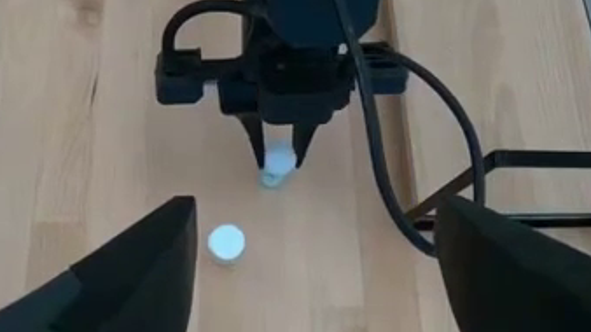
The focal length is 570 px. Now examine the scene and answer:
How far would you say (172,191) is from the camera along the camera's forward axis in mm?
495

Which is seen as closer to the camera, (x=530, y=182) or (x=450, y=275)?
(x=450, y=275)

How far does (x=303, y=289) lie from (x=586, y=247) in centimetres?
26.6

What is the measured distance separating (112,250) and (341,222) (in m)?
0.438

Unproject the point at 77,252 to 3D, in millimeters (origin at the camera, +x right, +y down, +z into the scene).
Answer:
(-183, 72, 467)

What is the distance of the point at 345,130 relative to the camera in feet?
1.763

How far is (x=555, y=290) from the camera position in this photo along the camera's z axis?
71 millimetres

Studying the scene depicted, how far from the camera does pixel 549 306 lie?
2.82 inches

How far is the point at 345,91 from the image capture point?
346 millimetres

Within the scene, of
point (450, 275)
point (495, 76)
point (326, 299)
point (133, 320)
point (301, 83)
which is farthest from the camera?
point (495, 76)

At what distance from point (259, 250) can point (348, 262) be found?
0.257 ft

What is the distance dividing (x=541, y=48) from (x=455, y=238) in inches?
19.99

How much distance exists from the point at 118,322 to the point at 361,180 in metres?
0.466

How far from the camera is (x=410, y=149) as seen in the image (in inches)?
19.57

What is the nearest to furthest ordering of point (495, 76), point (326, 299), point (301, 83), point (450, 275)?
1. point (450, 275)
2. point (301, 83)
3. point (326, 299)
4. point (495, 76)

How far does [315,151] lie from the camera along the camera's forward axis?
527mm

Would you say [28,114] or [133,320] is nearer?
[133,320]

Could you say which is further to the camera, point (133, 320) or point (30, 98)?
point (30, 98)

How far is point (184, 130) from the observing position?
0.513 m

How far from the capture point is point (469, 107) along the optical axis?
51.3cm

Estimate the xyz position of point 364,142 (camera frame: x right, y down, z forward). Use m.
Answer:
(0.064, -0.023, 0.537)

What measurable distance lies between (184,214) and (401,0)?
0.487 meters

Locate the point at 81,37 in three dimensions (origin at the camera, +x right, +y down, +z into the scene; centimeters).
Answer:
(-20.6, -12.3, 52.2)
